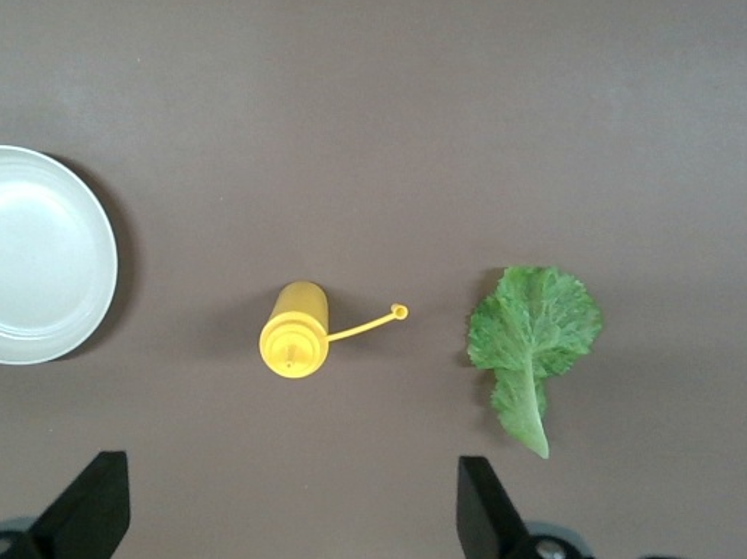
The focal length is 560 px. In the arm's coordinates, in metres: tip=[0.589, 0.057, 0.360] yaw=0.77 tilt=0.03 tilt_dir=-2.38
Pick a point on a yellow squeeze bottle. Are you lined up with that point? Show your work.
Yellow squeeze bottle: pixel (292, 334)
Going straight down, the gripper lands at: (330, 283)
Gap right in the picture ≈ -0.021 m
Gap up in the picture ≈ -0.013 m
Picture right, in the arm's axes = (cos(yaw), sin(yaw)) = (cos(0.77), sin(0.77)) = (0.718, 0.696)
Picture up, in the arm's axes = (-sin(yaw), cos(yaw)) = (-0.696, 0.718)
Move = gap right × picture right + gap up × picture up = -0.021 × (0.718, 0.696) + (-0.013) × (-0.696, 0.718) = (-0.006, -0.024) m
Goal = tip + move = (0.589, 0.057) + (-0.006, -0.024) = (0.583, 0.033) m
Length of the move = √((-0.006)² + (-0.024)²) = 0.025 m
Lined up (within 0.02 m)? 0.025 ≥ 0.02, so no
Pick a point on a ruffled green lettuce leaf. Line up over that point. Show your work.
Ruffled green lettuce leaf: pixel (531, 341)
Going straight down, the gripper lands at: (330, 283)
Gap right in the picture ≈ 0.181 m
Gap up in the picture ≈ -0.052 m
Picture right, in the arm's axes = (cos(yaw), sin(yaw)) = (cos(0.77), sin(0.77)) = (0.718, 0.696)
Picture up, in the arm's axes = (-sin(yaw), cos(yaw)) = (-0.696, 0.718)
Move = gap right × picture right + gap up × picture up = 0.181 × (0.718, 0.696) + (-0.052) × (-0.696, 0.718) = (0.166, 0.089) m
Goal = tip + move = (0.589, 0.057) + (0.166, 0.089) = (0.755, 0.146) m
Length of the move = √(0.166² + 0.089²) = 0.188 m
Lined up before the move (within 0.02 m)? 0.188 ≥ 0.02, so no
